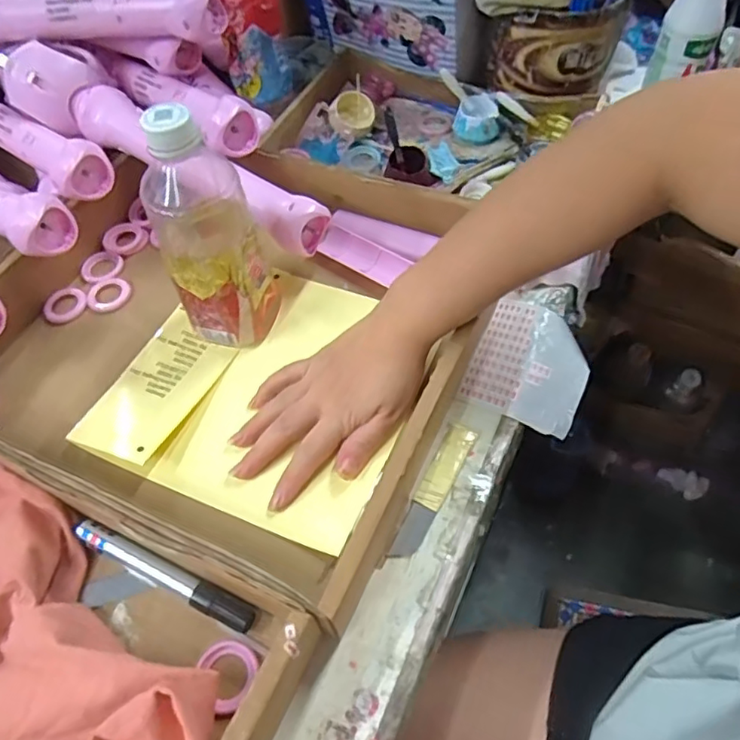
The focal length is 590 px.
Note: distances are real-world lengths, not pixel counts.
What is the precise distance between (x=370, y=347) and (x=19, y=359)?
29.9 cm

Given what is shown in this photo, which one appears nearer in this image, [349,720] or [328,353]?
[349,720]

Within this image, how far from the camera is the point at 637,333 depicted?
895 millimetres

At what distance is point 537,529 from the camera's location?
43.51 inches

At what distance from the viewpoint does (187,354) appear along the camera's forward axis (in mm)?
473

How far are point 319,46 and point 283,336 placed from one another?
1.214 feet

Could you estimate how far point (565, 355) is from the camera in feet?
1.512

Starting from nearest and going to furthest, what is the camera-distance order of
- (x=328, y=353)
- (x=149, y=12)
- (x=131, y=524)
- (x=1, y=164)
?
(x=131, y=524) < (x=328, y=353) < (x=149, y=12) < (x=1, y=164)

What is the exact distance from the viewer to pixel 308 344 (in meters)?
0.472

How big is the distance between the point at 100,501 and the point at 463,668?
0.999ft

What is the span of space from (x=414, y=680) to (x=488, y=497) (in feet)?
0.410

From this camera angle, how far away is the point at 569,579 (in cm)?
105.6

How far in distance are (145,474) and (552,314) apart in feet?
1.110

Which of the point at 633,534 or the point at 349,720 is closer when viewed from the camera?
the point at 349,720

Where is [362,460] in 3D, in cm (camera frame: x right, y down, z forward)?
(-0.5, 6.2, 40.2)

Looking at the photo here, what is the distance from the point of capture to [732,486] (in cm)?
103.6

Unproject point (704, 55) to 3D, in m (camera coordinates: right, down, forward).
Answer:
(0.311, -0.292, 0.545)

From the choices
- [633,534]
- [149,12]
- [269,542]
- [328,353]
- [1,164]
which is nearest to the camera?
[269,542]

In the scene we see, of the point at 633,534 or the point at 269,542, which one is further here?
the point at 633,534

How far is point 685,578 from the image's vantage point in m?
1.021

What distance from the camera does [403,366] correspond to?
1.320ft

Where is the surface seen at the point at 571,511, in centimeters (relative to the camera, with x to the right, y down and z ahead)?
(38.1, 26.7, 111.1)

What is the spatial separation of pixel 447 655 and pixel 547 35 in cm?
55.8
